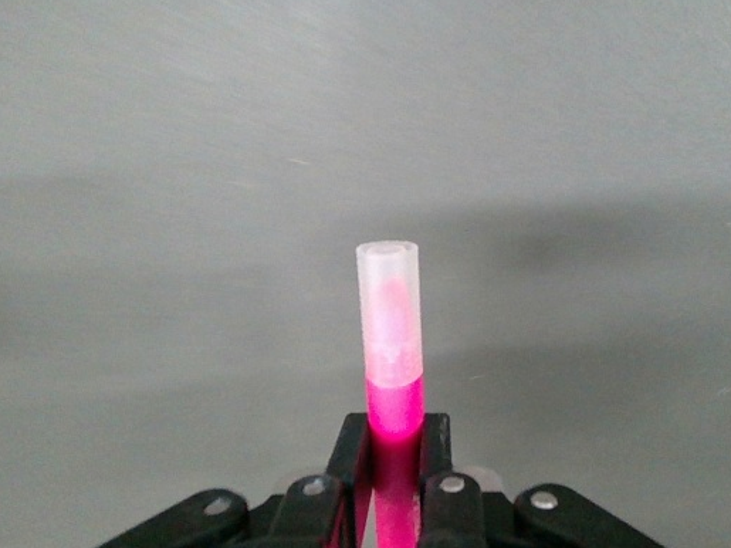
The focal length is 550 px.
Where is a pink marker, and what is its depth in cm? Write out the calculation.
Pixel: (389, 263)
Edge pixels: (369, 420), (423, 416)
Size in the image = √((423 − 369)² + (420 − 416)²) = 54 px
Real size ≈ 1.4 cm
Depth = focal length × real size ÷ size in the image = 550 × 1.4 ÷ 54 = 14.3 cm
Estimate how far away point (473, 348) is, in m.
0.252
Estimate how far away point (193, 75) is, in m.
0.222
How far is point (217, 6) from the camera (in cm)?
21.7
